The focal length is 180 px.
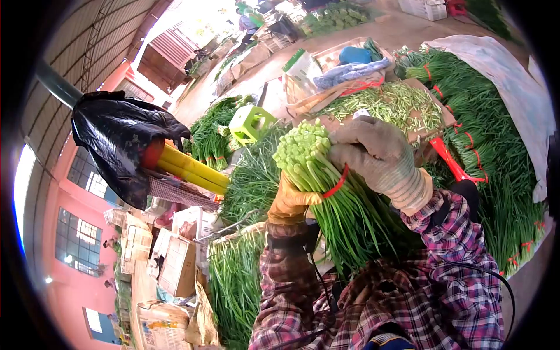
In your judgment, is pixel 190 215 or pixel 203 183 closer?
pixel 203 183

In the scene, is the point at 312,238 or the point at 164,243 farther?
the point at 164,243

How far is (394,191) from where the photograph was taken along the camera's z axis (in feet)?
0.561

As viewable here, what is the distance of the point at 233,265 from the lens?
683 millimetres

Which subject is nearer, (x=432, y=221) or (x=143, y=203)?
(x=432, y=221)

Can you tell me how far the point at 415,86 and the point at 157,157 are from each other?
50.94 inches

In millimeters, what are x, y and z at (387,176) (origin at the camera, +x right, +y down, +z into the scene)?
(101, 0, 164)

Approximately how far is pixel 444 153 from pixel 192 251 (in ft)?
4.342

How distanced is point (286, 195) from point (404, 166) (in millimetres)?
167

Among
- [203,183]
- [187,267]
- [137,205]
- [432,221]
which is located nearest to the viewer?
[432,221]

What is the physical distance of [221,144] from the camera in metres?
1.667

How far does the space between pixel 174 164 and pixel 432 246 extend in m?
1.167

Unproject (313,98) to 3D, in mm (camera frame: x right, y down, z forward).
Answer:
(129, -408, 861)

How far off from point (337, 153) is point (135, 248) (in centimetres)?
221.3

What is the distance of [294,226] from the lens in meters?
0.296

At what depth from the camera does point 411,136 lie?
54.1 centimetres

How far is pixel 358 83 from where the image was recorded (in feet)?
2.433

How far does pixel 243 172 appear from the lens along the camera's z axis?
110.9 centimetres

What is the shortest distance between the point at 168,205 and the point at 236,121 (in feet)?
4.820

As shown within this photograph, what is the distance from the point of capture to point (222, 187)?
1.141m

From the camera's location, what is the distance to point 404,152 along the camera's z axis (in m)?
0.150

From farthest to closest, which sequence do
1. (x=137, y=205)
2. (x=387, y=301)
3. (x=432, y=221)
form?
1. (x=137, y=205)
2. (x=387, y=301)
3. (x=432, y=221)

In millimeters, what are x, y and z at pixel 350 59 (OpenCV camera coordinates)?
(386, -736, 897)
